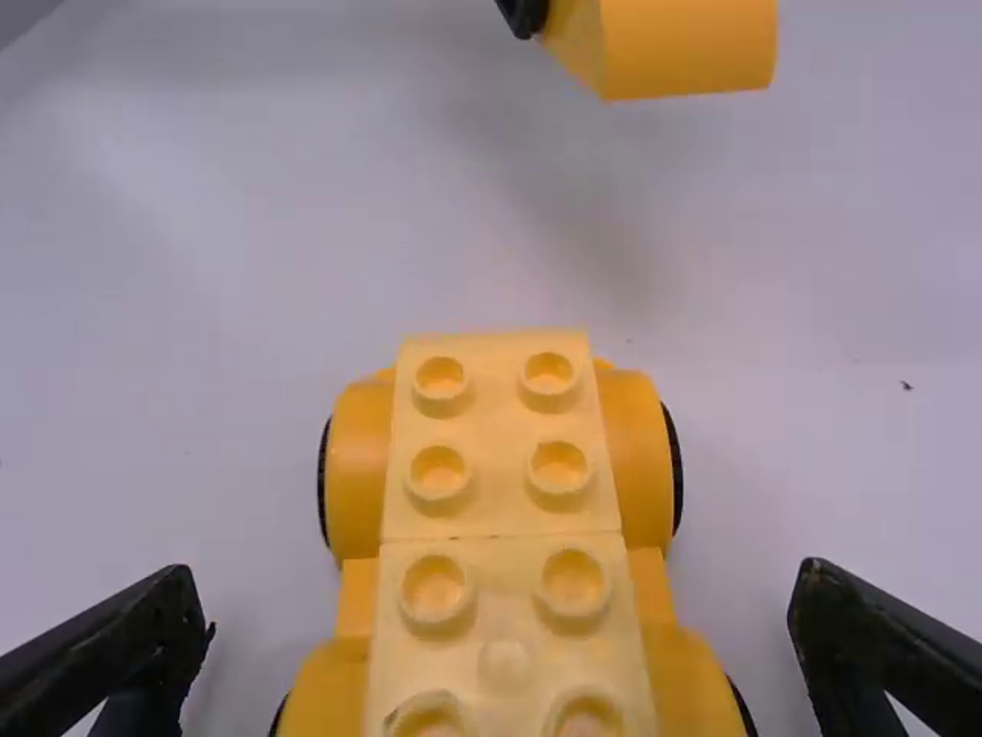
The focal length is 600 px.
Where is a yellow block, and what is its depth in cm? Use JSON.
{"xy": [625, 46], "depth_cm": 10.3}
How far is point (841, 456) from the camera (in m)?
0.130
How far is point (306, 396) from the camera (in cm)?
14.4
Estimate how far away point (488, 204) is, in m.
0.193
